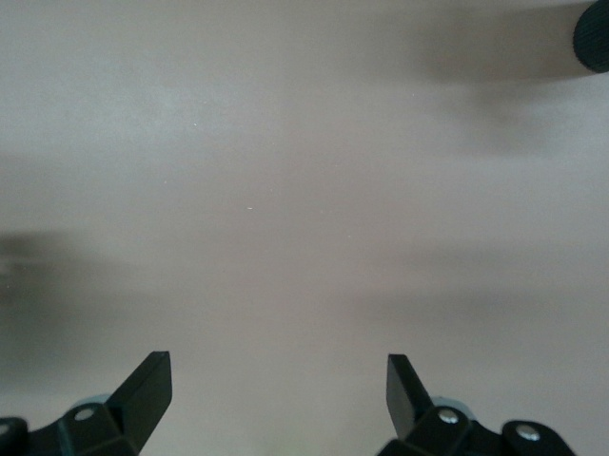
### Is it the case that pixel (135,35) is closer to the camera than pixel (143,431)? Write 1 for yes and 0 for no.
0

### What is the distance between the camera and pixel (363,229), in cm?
55.4

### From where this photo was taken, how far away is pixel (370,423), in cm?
61.0

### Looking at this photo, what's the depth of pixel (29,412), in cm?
61.5

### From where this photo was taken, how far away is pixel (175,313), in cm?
58.0

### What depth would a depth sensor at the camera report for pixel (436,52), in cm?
51.0

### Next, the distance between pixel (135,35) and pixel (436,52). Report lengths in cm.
42.1

